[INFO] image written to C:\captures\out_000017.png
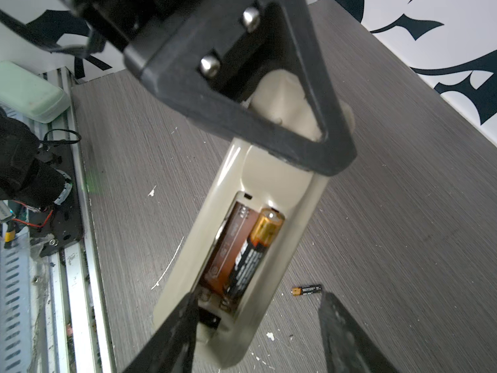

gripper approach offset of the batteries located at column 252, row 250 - 1 centimetre
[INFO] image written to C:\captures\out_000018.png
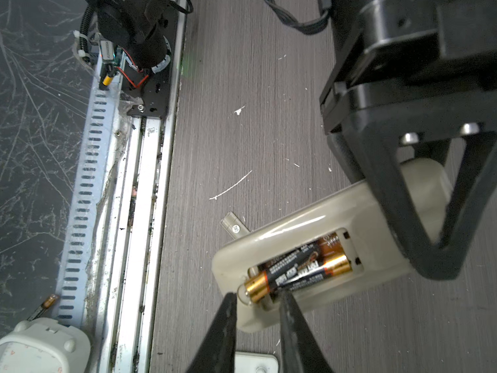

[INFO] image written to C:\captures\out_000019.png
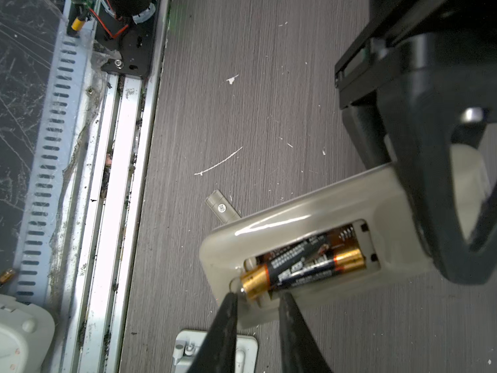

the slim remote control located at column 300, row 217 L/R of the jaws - right
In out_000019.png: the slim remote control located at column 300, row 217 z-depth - 10 centimetres
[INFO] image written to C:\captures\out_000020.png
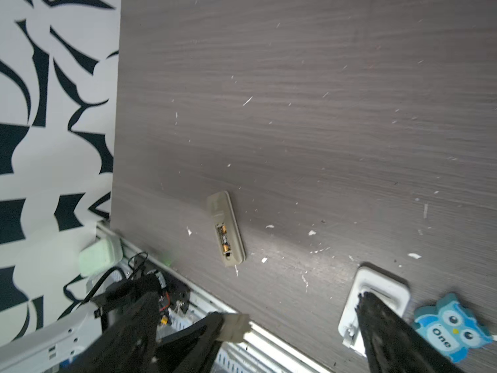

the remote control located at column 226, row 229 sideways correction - left by 6 centimetres
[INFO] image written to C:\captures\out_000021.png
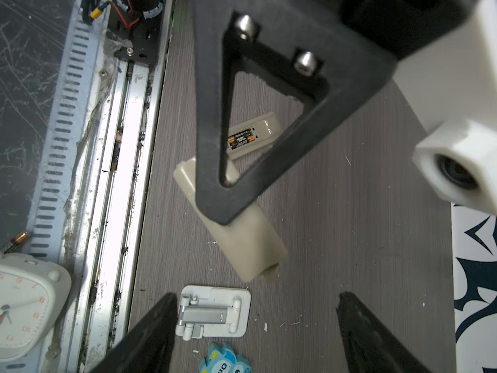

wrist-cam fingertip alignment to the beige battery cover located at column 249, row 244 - left by 0 centimetres, then up by 2 centimetres
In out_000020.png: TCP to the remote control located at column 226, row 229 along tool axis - 27 centimetres
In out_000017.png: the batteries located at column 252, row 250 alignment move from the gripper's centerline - left by 0 centimetres, then up by 2 centimetres
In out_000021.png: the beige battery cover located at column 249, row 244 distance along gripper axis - 1 centimetre
